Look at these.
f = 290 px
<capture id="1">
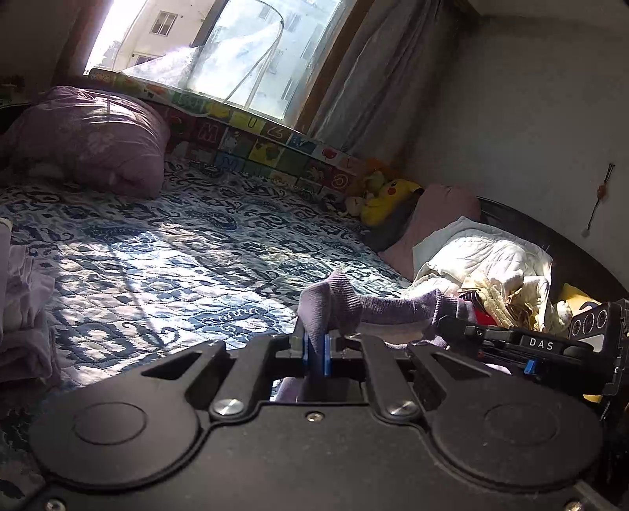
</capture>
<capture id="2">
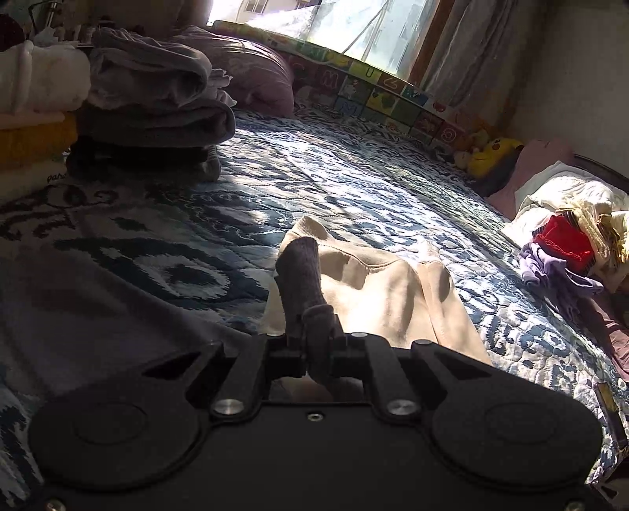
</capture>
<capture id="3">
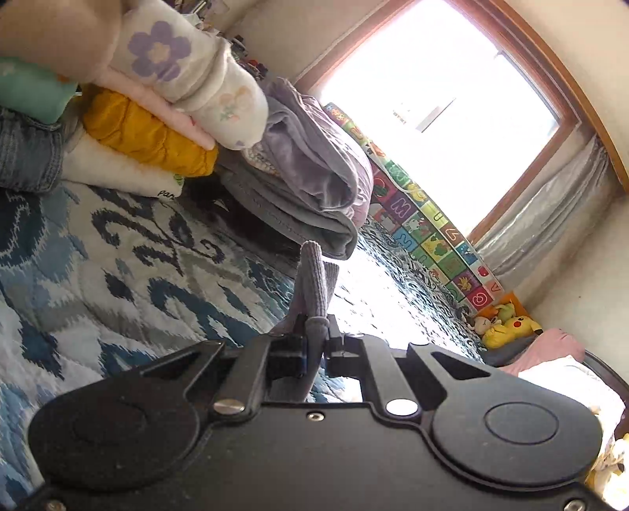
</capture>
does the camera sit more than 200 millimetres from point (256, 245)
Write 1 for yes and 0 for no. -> 1
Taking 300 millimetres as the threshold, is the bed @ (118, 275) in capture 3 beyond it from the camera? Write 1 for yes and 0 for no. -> 0
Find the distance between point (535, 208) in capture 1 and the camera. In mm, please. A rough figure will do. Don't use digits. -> one thousand eighty-six millimetres
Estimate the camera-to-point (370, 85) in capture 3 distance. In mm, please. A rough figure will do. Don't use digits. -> one thousand five hundred eighty-seven millimetres
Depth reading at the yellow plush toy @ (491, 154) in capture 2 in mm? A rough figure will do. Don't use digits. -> one thousand five hundred twenty-six millimetres
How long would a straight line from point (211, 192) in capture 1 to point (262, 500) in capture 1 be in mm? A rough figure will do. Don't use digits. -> one thousand four hundred three millimetres
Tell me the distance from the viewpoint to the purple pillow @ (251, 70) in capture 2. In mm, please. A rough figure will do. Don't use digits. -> nine hundred sixty-eight millimetres
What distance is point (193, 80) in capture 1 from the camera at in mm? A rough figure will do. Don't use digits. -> one thousand two hundred thirteen millimetres
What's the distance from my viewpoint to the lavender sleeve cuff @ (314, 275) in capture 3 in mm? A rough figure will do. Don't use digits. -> one hundred thirty-four millimetres
